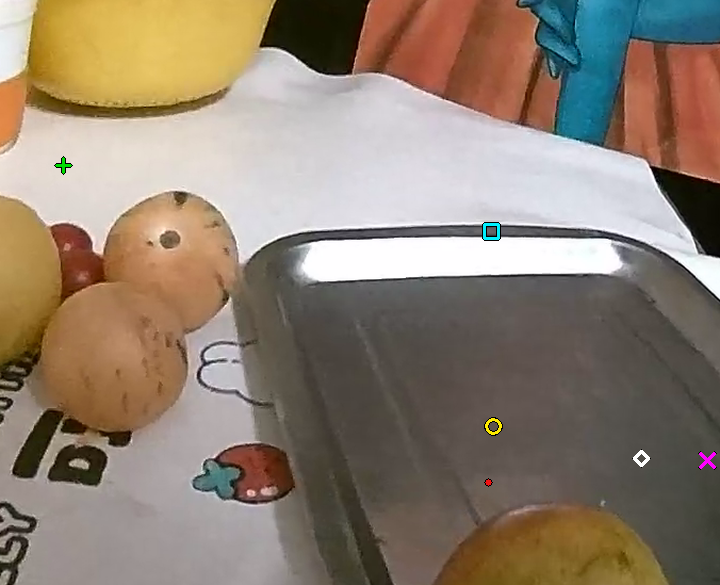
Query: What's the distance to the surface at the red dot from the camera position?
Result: 0.239 metres
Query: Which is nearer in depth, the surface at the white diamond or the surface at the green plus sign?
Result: the surface at the white diamond
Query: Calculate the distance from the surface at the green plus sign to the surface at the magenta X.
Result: 0.355 metres
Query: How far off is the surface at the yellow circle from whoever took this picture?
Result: 0.264 metres
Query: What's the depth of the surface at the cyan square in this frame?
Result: 0.365 metres
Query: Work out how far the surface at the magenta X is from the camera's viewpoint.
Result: 0.258 metres
